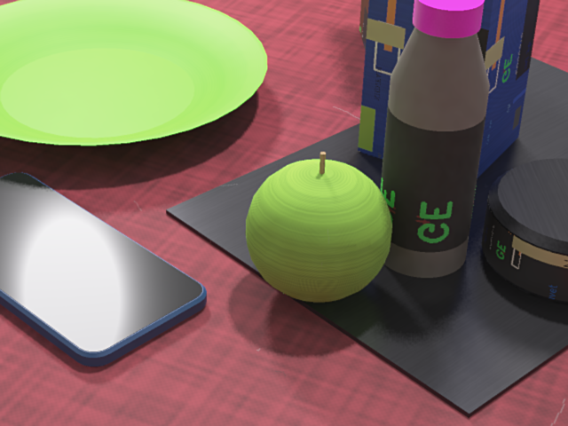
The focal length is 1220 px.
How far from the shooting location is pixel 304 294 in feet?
1.793

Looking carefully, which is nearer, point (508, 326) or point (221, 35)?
point (508, 326)

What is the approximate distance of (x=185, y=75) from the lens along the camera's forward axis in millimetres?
753

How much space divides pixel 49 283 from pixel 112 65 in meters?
0.234

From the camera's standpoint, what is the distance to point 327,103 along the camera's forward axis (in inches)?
29.05

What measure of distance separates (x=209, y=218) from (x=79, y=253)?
0.073 m

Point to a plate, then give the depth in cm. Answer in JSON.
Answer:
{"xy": [120, 69], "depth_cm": 75.8}

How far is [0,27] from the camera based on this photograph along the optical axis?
2.526 feet

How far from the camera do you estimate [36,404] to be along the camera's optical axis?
508mm

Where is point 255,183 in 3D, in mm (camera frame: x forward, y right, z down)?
(654, -15, -16)

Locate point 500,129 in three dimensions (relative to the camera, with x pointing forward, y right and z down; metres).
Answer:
(0.670, 0.119, -0.046)

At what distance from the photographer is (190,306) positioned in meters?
0.555

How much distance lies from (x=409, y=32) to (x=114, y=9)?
9.73 inches

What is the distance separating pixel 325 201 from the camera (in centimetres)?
53.3

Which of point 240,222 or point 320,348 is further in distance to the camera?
point 240,222

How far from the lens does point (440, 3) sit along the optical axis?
0.525 metres

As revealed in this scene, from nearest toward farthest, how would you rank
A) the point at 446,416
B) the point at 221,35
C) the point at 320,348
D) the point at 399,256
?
the point at 446,416 → the point at 320,348 → the point at 399,256 → the point at 221,35

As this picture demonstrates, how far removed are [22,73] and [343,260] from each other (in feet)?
1.000
